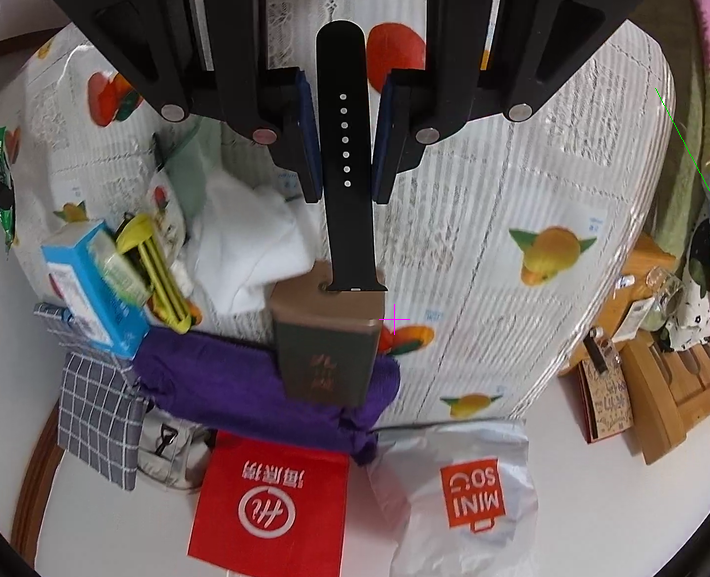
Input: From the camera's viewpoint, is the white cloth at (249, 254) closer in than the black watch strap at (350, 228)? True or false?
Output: False
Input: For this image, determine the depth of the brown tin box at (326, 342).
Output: Approx. 216 millimeters
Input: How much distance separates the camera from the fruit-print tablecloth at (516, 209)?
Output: Approx. 203 millimeters
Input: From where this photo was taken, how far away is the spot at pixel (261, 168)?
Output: Approx. 198 millimeters
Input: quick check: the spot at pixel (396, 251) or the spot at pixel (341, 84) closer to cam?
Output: The spot at pixel (341, 84)
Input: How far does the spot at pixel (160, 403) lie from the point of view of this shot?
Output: Approx. 394 millimeters
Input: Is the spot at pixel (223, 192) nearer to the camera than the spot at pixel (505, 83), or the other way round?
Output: The spot at pixel (505, 83)
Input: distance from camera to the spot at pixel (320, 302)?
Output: Approx. 212 millimeters
